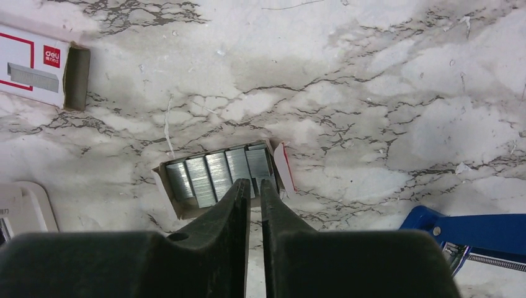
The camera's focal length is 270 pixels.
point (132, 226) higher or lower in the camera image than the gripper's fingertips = Lower.
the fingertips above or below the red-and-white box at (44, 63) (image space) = Below.
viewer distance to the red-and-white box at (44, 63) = 15 cm.
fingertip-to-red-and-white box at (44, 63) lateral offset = 12 cm left.
